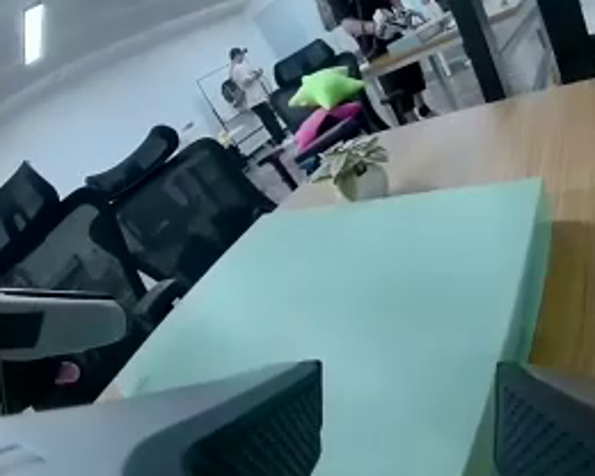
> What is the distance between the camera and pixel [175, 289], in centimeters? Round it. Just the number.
60
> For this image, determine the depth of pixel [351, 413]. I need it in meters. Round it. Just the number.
0.14
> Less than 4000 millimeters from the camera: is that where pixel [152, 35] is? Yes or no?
No
